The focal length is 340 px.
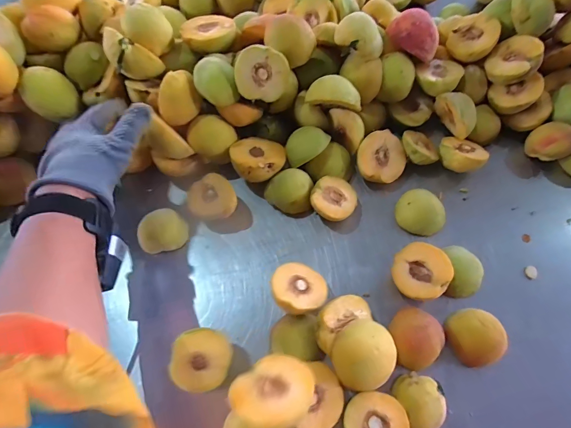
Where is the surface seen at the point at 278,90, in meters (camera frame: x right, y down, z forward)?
(-0.006, -0.143, 0.417)

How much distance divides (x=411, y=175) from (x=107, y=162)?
0.341m

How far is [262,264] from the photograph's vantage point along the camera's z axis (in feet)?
1.318

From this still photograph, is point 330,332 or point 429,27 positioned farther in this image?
point 429,27

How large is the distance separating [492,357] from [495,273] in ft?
0.339

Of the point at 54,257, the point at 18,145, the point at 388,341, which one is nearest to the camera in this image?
the point at 54,257

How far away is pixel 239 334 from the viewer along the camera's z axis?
1.195ft

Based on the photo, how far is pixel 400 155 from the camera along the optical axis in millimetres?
421

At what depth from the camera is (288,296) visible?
339mm

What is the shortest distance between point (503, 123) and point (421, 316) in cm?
30.1

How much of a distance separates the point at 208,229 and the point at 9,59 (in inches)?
10.76

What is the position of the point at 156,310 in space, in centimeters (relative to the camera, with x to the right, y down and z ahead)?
(-15.3, 11.9, 41.9)

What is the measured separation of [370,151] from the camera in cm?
41.8

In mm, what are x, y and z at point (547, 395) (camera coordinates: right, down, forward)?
(275, 190, 312)

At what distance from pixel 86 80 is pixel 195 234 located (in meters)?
0.223

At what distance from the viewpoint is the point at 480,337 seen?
0.314 metres

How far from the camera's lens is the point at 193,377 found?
0.321 metres

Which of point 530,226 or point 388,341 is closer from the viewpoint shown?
point 388,341

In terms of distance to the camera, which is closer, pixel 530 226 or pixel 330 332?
pixel 330 332

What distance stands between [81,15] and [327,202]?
36.3 cm

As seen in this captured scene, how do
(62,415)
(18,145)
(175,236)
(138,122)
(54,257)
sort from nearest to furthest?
(62,415)
(54,257)
(138,122)
(175,236)
(18,145)

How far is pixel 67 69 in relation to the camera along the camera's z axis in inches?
17.69

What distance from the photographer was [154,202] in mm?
482
